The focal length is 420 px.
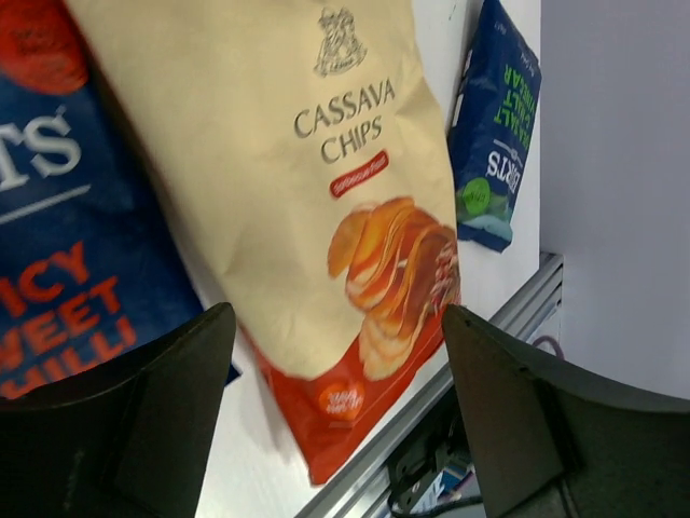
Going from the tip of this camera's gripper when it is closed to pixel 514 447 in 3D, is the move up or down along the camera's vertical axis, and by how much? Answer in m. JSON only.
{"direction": "down", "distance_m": 0.021}

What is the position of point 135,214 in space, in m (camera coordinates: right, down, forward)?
(-0.083, -0.019, 0.164)

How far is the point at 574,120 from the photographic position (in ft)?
1.682

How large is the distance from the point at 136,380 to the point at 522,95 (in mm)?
384

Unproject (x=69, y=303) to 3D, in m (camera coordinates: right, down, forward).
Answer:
(-0.098, 0.014, 0.147)

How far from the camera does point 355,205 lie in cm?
21.8

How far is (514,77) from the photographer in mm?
351

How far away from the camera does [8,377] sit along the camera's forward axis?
13.8cm

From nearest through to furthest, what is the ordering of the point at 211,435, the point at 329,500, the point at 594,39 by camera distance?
the point at 211,435 < the point at 329,500 < the point at 594,39

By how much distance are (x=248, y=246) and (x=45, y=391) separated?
10.8 cm

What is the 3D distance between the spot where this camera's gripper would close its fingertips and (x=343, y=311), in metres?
0.068

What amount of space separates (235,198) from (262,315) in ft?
0.179

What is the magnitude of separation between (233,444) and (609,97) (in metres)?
0.529

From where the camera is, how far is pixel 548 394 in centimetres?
7.7

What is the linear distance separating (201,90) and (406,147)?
0.422 ft

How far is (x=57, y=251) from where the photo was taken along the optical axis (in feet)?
0.467

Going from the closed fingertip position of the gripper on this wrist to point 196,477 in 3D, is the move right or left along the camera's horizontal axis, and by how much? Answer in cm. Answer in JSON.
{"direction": "left", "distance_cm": 3.9}

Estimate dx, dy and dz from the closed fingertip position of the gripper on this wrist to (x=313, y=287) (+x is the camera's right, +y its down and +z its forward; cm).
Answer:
(-1.4, -0.7, 5.5)

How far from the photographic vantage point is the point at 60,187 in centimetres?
14.1

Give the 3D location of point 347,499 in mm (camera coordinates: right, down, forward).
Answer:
(1, 182, 321)

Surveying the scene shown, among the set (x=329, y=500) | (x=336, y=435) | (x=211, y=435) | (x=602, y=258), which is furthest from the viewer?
(x=602, y=258)

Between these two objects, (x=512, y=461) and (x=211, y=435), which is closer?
(x=512, y=461)

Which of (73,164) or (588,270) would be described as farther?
(588,270)

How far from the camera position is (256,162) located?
0.571 ft

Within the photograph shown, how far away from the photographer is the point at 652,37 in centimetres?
43.3

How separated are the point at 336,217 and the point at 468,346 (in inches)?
4.16

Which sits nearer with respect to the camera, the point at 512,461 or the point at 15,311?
the point at 512,461
